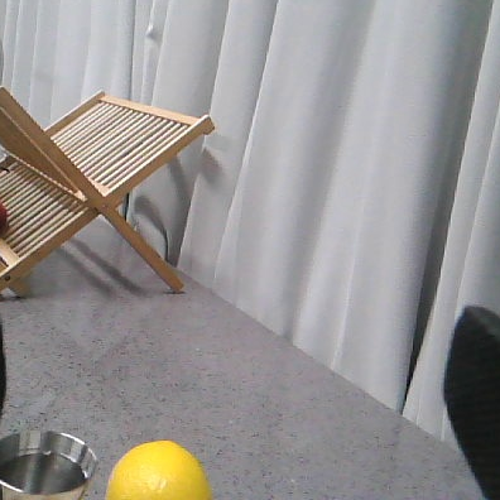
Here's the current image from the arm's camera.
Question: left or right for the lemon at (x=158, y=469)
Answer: Left.

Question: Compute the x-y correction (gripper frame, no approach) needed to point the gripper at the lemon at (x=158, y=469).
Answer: Left by 1.8in, down by 8.8in.

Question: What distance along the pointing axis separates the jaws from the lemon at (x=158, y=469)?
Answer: 7.7in.

